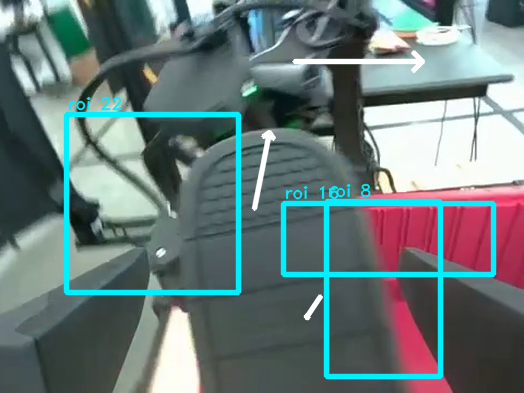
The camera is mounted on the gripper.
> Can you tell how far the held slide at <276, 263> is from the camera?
9.1 cm
